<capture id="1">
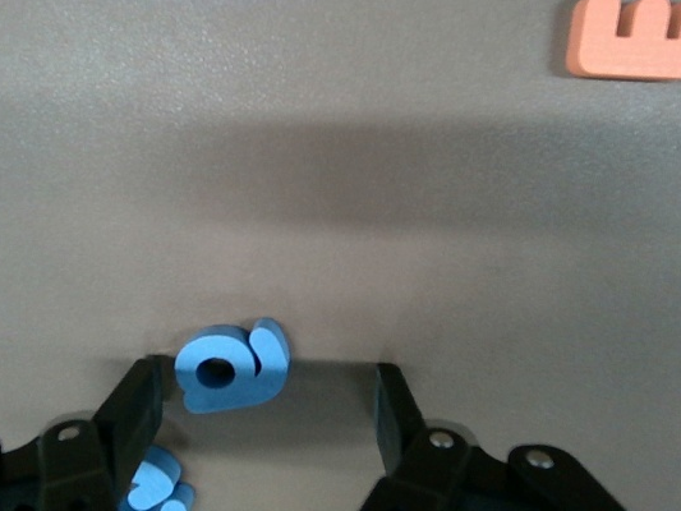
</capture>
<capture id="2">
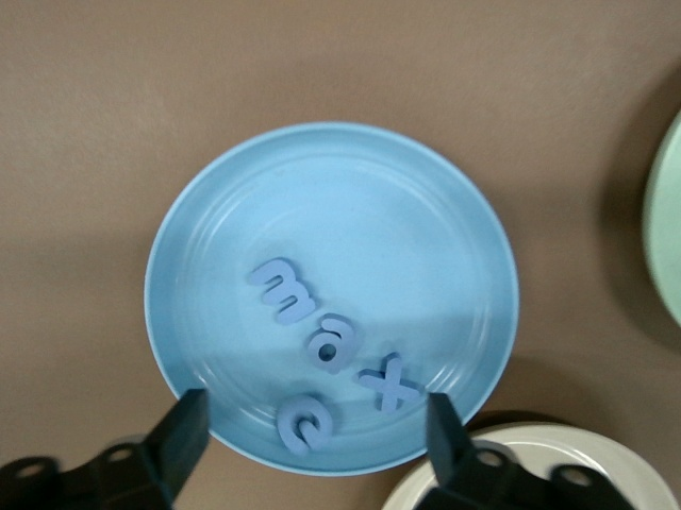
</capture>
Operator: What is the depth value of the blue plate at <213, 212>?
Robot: The camera is 218mm from the blue plate at <213, 212>.
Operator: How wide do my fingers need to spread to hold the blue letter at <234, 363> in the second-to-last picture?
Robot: Maybe 24mm.
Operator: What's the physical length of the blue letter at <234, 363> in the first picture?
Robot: Around 35mm long.
